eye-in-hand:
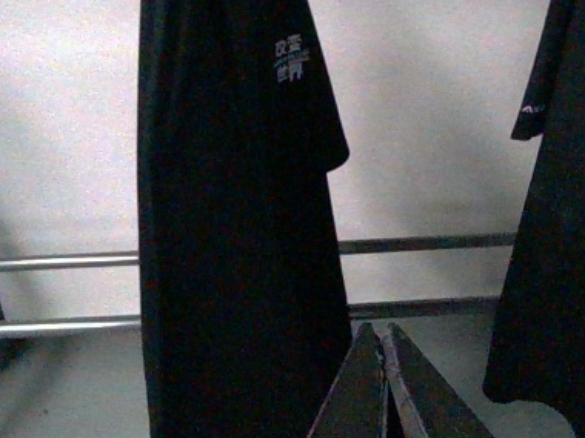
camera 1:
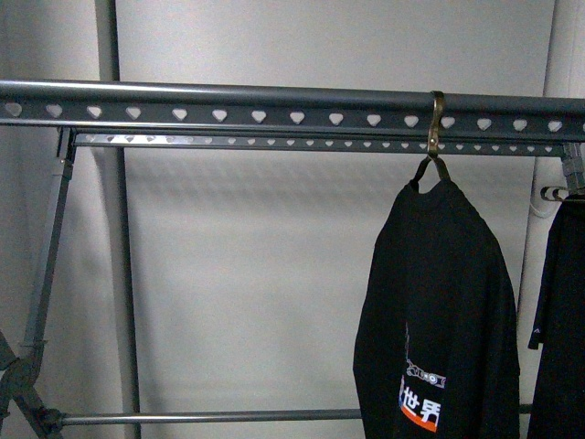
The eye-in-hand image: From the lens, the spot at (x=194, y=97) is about 281 mm away.
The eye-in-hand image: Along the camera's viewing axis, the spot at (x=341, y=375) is 85 mm out.
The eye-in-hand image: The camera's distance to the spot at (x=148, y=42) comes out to 272 mm.
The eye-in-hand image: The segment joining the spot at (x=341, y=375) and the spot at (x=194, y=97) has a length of 217 mm.
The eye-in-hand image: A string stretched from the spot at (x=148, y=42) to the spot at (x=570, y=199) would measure 654 mm.
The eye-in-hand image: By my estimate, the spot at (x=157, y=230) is 288 mm from the camera.
